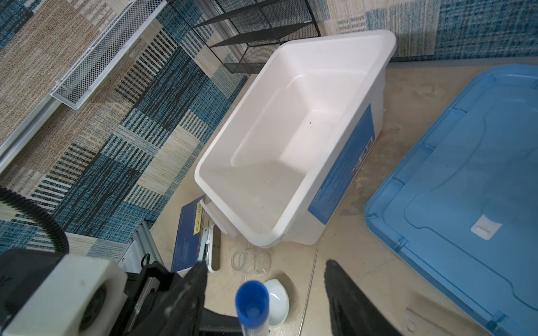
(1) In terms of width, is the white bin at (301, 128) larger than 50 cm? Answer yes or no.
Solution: no
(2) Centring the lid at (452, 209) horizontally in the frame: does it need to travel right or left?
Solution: left
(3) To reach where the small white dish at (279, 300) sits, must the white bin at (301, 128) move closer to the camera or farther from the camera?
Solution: closer
